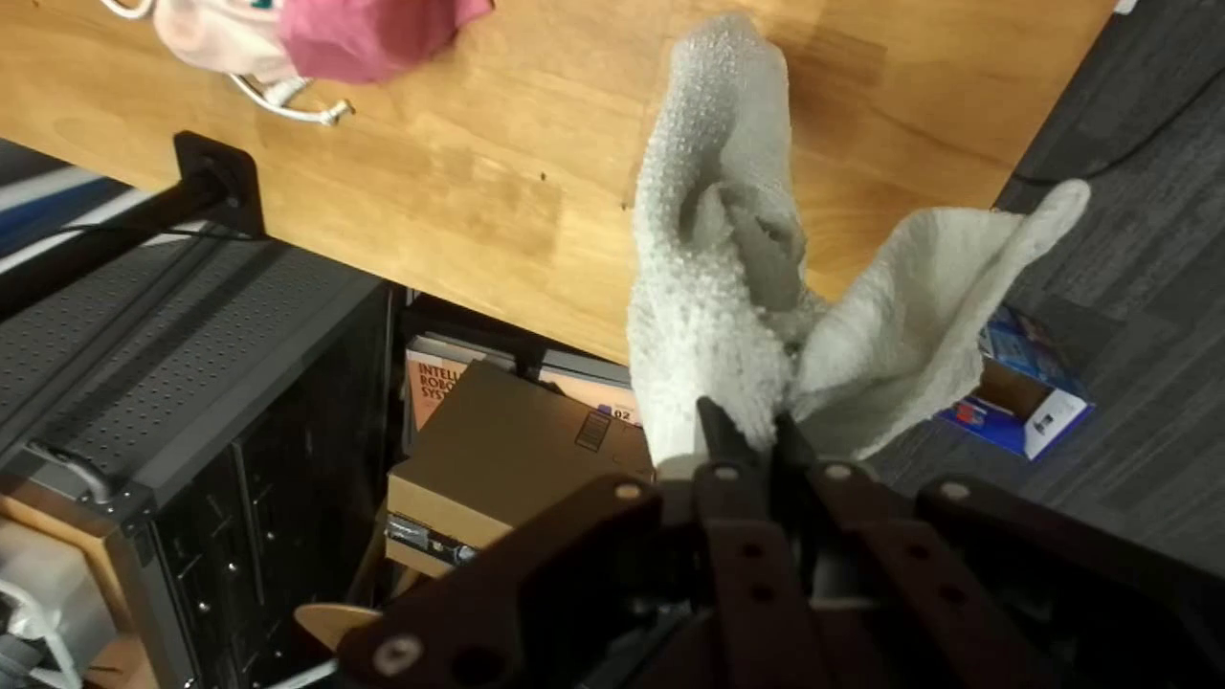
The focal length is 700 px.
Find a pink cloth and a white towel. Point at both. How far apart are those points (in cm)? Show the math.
Pink cloth: at (355, 41), depth ~ 40.9 cm
White towel: at (861, 362), depth ~ 16.6 cm
Gap in the image plane ~ 27.8 cm
Depth gap = 40.9 - 16.6 = 24.3 cm
Total distance = sqrt(gap in the image plane**2 + depth gap**2) = sqrt(27.8**2 + 24.3**2) = 36.9 cm
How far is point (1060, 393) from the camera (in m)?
1.472
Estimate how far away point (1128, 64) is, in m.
1.230
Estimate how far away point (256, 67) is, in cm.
49.2
